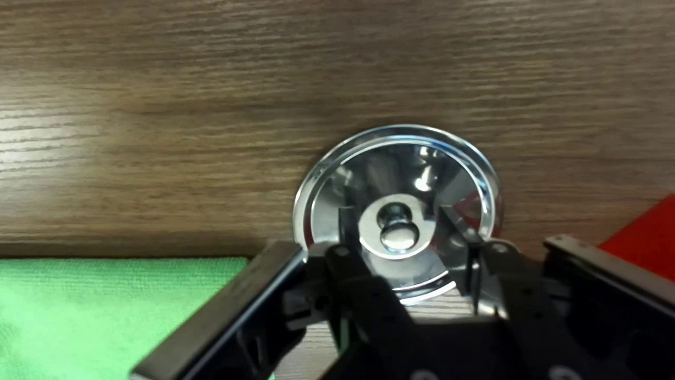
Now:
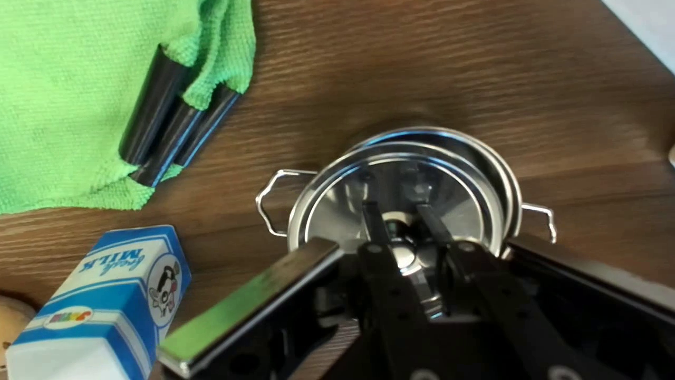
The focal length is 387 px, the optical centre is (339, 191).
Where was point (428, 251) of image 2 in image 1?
on the gripper
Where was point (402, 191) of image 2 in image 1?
moved
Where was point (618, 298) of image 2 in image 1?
on the gripper
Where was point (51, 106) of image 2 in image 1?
out of view
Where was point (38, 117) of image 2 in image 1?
out of view
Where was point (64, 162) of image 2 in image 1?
out of view
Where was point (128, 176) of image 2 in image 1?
out of view
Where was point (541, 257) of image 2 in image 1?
on the gripper
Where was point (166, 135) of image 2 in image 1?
out of view
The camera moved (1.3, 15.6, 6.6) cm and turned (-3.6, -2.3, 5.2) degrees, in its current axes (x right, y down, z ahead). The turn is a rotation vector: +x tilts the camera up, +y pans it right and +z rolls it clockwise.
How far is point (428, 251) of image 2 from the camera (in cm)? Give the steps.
Same point in image 1: it moves with the camera, so can't triangulate
Depth by eye ≈ 13.9 cm
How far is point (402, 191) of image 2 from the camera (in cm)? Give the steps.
Same point in image 1: it moved, so can't triangulate
Depth by eye ≈ 16.9 cm
